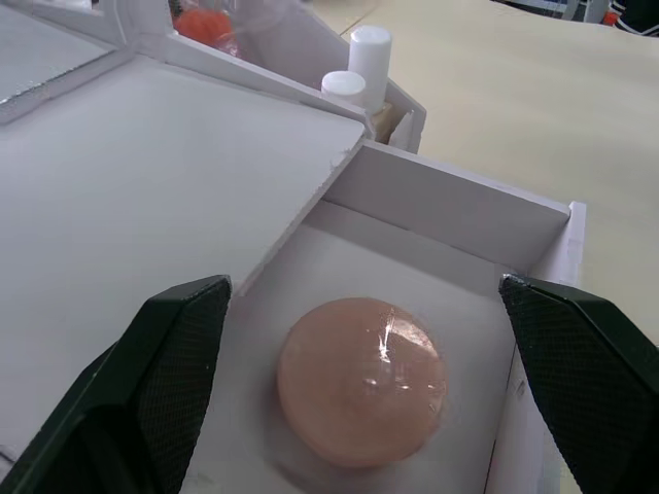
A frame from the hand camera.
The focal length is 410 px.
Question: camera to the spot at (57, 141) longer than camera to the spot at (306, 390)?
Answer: yes

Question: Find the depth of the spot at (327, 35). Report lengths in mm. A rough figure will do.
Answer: 265 mm

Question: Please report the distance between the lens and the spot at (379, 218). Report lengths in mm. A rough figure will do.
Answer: 190 mm

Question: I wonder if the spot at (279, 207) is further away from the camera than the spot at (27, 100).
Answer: no

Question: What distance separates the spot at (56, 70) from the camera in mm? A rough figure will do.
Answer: 169 mm

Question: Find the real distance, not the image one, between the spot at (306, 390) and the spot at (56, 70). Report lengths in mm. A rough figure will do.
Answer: 166 mm

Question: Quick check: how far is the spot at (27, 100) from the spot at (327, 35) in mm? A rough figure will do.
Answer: 178 mm

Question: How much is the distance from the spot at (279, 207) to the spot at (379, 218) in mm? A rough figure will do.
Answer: 69 mm

